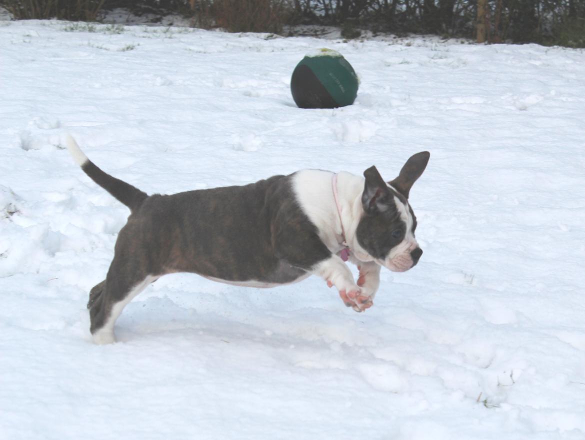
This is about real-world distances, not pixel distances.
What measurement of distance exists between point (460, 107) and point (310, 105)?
1.58 metres

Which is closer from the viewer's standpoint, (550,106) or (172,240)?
(172,240)

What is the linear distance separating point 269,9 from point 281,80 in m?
5.35

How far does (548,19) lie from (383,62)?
5.40 meters

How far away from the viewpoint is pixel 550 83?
838cm

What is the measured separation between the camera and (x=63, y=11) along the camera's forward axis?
13.6 m

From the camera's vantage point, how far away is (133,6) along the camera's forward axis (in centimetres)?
1559

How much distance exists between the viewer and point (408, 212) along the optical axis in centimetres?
317

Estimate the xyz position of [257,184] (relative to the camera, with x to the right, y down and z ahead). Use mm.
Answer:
(-170, -174, 3529)

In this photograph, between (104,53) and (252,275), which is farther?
(104,53)

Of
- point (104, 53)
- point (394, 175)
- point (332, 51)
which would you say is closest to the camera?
point (394, 175)

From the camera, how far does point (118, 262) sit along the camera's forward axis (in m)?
3.38

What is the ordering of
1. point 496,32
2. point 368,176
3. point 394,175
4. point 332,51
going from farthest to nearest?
1. point 496,32
2. point 332,51
3. point 394,175
4. point 368,176

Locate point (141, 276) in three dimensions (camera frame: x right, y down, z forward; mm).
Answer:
(-707, 267, 3371)

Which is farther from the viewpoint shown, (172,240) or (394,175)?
(394,175)

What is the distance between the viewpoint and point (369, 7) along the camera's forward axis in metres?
14.8

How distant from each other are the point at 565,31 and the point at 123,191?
1084 cm

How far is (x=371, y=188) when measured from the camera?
3059mm

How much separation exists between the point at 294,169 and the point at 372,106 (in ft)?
6.95

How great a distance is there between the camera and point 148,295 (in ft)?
13.2

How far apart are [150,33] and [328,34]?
12.5 feet

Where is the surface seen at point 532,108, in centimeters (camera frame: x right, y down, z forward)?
(249, -116, 748)

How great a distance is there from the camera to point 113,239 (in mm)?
4551
